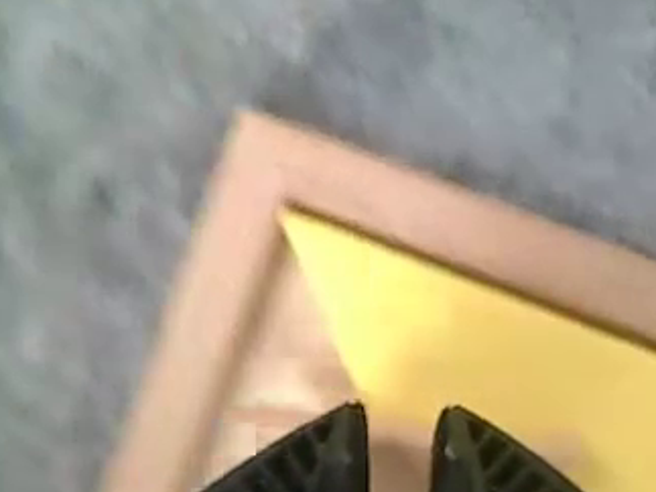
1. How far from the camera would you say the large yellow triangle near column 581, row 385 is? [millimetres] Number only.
128
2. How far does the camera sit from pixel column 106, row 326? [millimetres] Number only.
146
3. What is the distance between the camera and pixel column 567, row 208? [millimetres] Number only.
133
